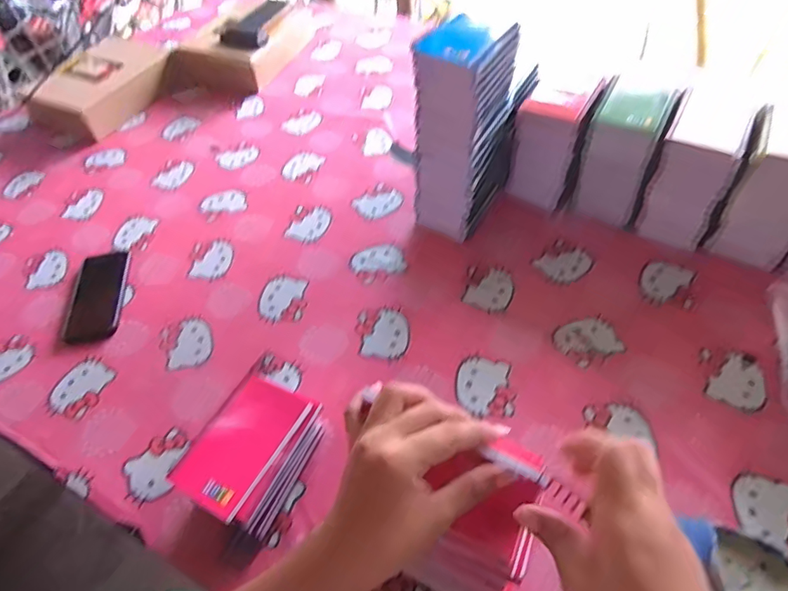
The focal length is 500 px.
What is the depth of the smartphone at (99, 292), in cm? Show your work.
Edge pixels: (105, 253), (86, 343)
Physical size across the line of sight ≈ 14.2 cm
Size in pixels = √((105 − 86)² + (343 − 253)²) = 92 px
Distance from the camera = focal length × physical size / size in pixels = 500 × 14.2 / 92 = 77.2 cm
